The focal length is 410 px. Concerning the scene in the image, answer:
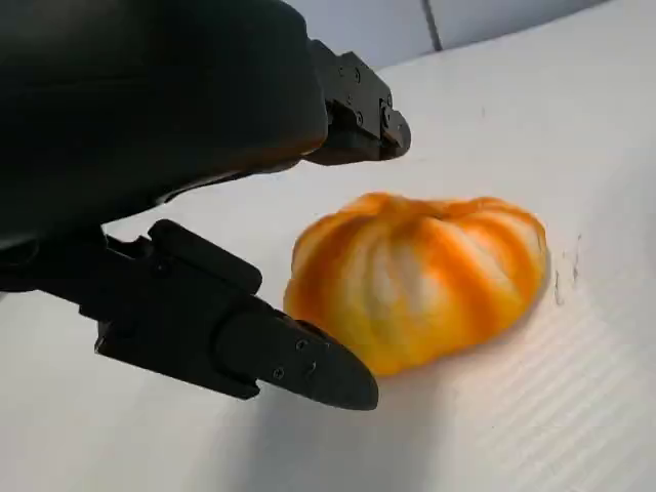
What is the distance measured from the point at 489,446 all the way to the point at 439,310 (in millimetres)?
48

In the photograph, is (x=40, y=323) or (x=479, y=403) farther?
(x=40, y=323)

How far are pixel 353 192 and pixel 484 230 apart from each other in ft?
0.499

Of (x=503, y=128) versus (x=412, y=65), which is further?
(x=412, y=65)

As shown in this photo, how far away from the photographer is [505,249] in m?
0.156

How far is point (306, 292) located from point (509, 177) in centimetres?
14.7

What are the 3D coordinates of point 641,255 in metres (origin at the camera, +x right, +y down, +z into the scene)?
(0.124, 0.003, 0.161)

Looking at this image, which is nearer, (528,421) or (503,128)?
(528,421)

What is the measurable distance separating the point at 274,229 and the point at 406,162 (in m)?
0.111

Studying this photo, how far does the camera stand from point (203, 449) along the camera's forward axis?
0.183 metres

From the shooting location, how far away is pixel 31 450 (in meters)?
0.232

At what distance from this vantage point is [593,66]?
28.0 cm

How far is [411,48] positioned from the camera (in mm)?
430

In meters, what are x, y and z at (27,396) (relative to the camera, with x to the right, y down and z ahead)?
(-0.215, 0.105, 0.280)

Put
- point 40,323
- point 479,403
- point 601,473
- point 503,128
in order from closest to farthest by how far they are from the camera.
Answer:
point 601,473, point 479,403, point 503,128, point 40,323

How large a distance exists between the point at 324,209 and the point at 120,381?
0.575 ft

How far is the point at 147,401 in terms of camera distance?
22.3cm

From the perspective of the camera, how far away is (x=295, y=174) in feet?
1.215

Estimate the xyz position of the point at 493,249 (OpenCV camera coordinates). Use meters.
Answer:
(0.061, 0.001, 0.154)

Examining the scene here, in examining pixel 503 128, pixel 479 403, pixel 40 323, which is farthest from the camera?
pixel 40 323

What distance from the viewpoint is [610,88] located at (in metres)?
0.253

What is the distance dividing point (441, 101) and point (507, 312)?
0.244 metres

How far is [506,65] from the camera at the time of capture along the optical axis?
0.340 m
